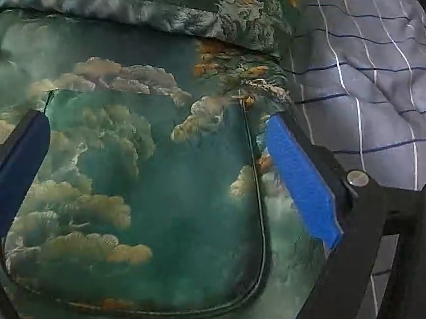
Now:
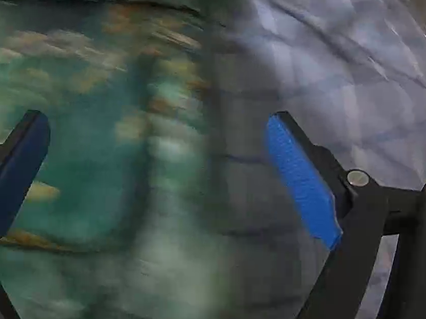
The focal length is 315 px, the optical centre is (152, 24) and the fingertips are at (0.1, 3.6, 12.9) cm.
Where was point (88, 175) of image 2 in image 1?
[194, 236]
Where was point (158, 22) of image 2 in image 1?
[242, 66]
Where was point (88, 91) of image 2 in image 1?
[183, 140]
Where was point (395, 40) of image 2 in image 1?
out of view
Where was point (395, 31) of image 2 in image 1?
out of view
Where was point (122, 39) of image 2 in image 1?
[209, 81]
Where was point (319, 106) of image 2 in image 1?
[392, 168]
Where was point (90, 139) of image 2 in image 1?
[190, 194]
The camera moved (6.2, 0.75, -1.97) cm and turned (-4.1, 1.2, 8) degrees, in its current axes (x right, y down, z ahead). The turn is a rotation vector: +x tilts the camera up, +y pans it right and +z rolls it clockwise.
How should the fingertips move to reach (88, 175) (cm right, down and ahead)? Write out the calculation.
Same point in image 1: (194, 236)
Lens distortion: too large to triangulate
Estimated depth ≈ 14.7 cm
Right of the camera ≈ -3.3 cm
Down from the camera ≈ 7.8 cm
Offset = (right, down, depth) - fingertips = (-3.3, 7.8, 14.7) - (0.1, 3.6, 12.9) = (-3.4, 4.2, 1.8) cm
Between the fingers? no
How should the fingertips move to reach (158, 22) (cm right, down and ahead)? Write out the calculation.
Same point in image 1: (242, 66)
Lens distortion: small
Without the rotation = (242, 66) rotated by (4.1, -1.2, -8) degrees = (238, 31)
Disparity in x = 238 - 158 = 80 px
Pixels from centre = 238 - 152 = 86 px
Depth = (focal length * move right - pixels from centre * move ahead) / disparity = (315 * 6.2 - 86 * (-1.97)) / 80 = (1953 - (-169.42)) / 80 = 2122.42 / 80 = 26.5 cm
Right of the camera = (x - centre x) * depth / focal length = (158 - 152) * 26.5 / 315 = 0.5 cm
Down from the camera = (y - centre y) * depth / focal length = (22 - 24) * 26.5 / 315 = -0.2 cm
Offset = (right, down, depth) - fingertips = (0.5, -0.2, 26.5) - (0.1, 3.6, 12.9) = (0.4, -3.8, 13.6) cm
Between the fingers? no
